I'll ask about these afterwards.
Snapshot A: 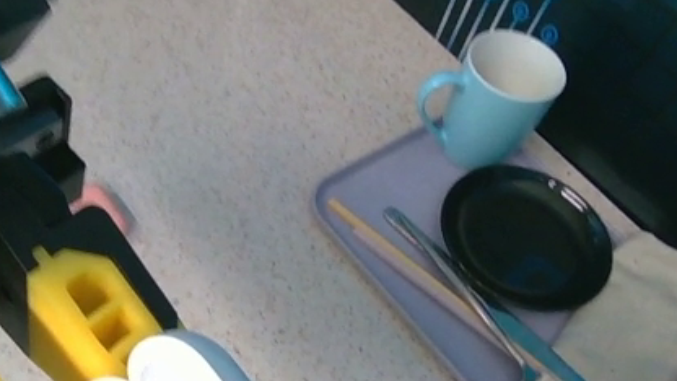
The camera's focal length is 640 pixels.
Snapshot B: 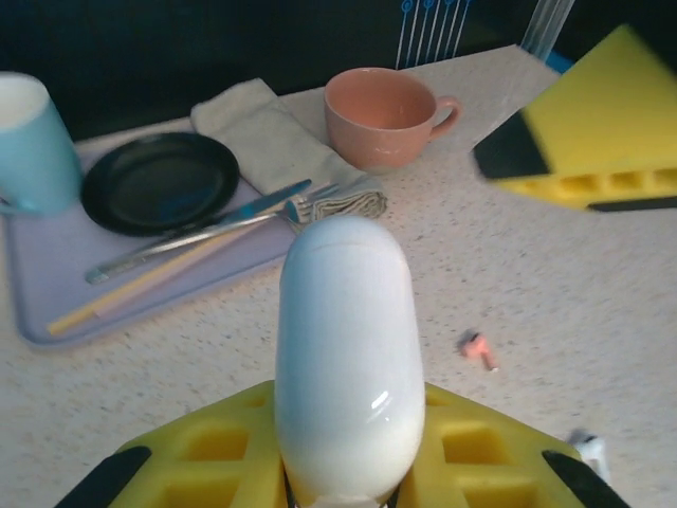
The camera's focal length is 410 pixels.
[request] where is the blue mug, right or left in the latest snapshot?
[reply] Left.
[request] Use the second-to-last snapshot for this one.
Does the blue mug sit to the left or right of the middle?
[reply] Right.
